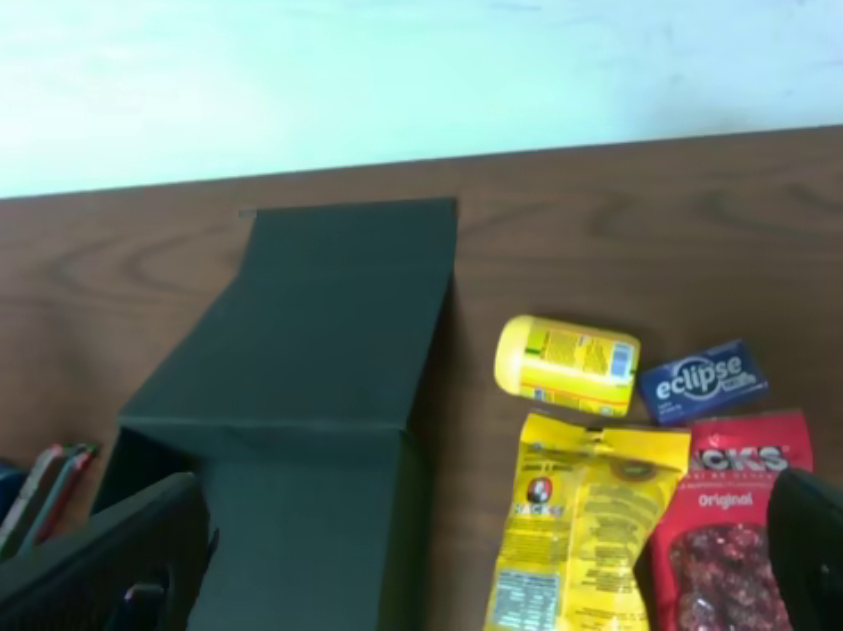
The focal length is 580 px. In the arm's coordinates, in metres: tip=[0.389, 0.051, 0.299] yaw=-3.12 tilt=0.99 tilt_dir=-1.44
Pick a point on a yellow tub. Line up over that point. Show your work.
Yellow tub: at (565, 362)
Where the gripper would land: (564, 622)
Offset right in the image ≈ 0.013 m
Offset up in the image ≈ 0.147 m
Image right, in the arm's axes = (cos(yaw), sin(yaw)) = (cos(-3.12), sin(-3.12)) = (-1.000, -0.022)
Image up, in the arm's axes = (-sin(yaw), cos(yaw)) = (0.022, -1.000)
Move = offset right · image right + offset up · image up = 0.013 · (-1.000, -0.022) + 0.147 · (0.022, -1.000) = (-0.010, -0.147) m
Goal = tip + move = (0.389, 0.051) + (-0.010, -0.147) = (0.379, -0.096) m
Length of the move = √((-0.010)² + (-0.147)²) = 0.147 m
Lined up before moving (within 0.02 m)? 0.147 ≥ 0.02, so no
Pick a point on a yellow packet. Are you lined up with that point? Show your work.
Yellow packet: at (578, 523)
Where the gripper would land: (564, 622)
Offset right in the image ≈ 0.013 m
Offset up in the image ≈ 0.050 m
Image right, in the arm's axes = (cos(yaw), sin(yaw)) = (cos(-3.12), sin(-3.12)) = (-1.000, -0.022)
Image up, in the arm's axes = (-sin(yaw), cos(yaw)) = (0.022, -1.000)
Move = offset right · image right + offset up · image up = 0.013 · (-1.000, -0.022) + 0.050 · (0.022, -1.000) = (-0.012, -0.050) m
Goal = tip + move = (0.389, 0.051) + (-0.012, -0.050) = (0.377, 0.001) m
Length of the move = √((-0.012)² + (-0.050)²) = 0.051 m
Lined up (within 0.02 m)? 0.051 ≥ 0.02, so no
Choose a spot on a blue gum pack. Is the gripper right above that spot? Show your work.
Blue gum pack: at (704, 376)
Where the gripper would land: (564, 622)
Offset right in the image ≈ 0.105 m
Offset up in the image ≈ 0.145 m
Image right, in the arm's axes = (cos(yaw), sin(yaw)) = (cos(-3.12), sin(-3.12)) = (-1.000, -0.022)
Image up, in the arm's axes = (-sin(yaw), cos(yaw)) = (0.022, -1.000)
Move = offset right · image right + offset up · image up = 0.105 · (-1.000, -0.022) + 0.145 · (0.022, -1.000) = (-0.102, -0.147) m
Goal = tip + move = (0.389, 0.051) + (-0.102, -0.147) = (0.287, -0.096) m
Length of the move = √((-0.102)² + (-0.147)²) = 0.179 m
Lined up (within 0.02 m)? 0.179 ≥ 0.02, so no
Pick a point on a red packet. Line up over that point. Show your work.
Red packet: at (733, 535)
Where the gripper would land: (564, 622)
Offset right in the image ≈ 0.102 m
Offset up in the image ≈ 0.043 m
Image right, in the arm's axes = (cos(yaw), sin(yaw)) = (cos(-3.12), sin(-3.12)) = (-1.000, -0.022)
Image up, in the arm's axes = (-sin(yaw), cos(yaw)) = (0.022, -1.000)
Move = offset right · image right + offset up · image up = 0.102 · (-1.000, -0.022) + 0.043 · (0.022, -1.000) = (-0.101, -0.045) m
Goal = tip + move = (0.389, 0.051) + (-0.101, -0.045) = (0.288, 0.006) m
Length of the move = √((-0.101)² + (-0.045)²) = 0.111 m
Lined up before moving (within 0.02 m)? 0.111 ≥ 0.02, so no
